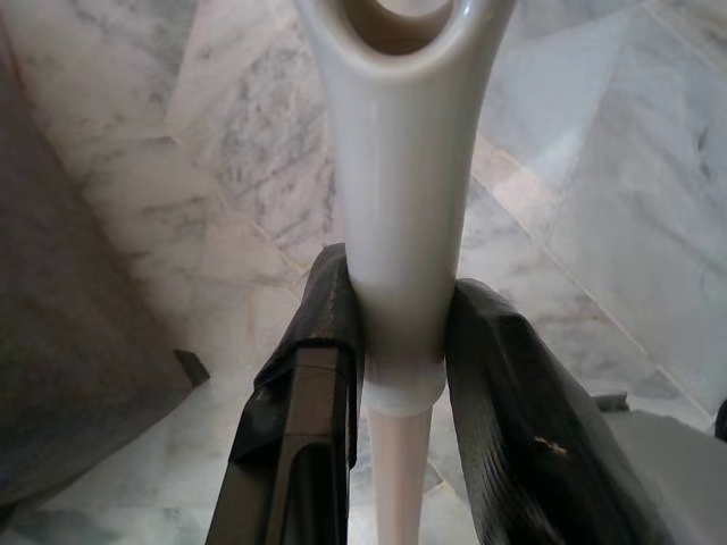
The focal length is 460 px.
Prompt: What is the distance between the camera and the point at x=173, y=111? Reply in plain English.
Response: Estimated at 79.4 cm.

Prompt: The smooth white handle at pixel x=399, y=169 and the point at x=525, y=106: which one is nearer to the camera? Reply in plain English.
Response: The smooth white handle at pixel x=399, y=169 sits closer.

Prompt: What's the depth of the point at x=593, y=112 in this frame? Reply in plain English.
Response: The point at x=593, y=112 sits about 62.2 cm away.

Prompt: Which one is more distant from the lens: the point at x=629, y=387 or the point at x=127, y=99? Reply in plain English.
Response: The point at x=127, y=99 is further.

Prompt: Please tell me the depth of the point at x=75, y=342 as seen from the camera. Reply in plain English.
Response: The point at x=75, y=342 sits about 45.4 cm away.

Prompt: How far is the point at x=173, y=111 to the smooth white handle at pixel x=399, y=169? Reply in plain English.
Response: Approximately 85.3 cm.

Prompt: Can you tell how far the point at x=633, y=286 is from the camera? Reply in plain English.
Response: Roughly 60.2 cm from the viewpoint.

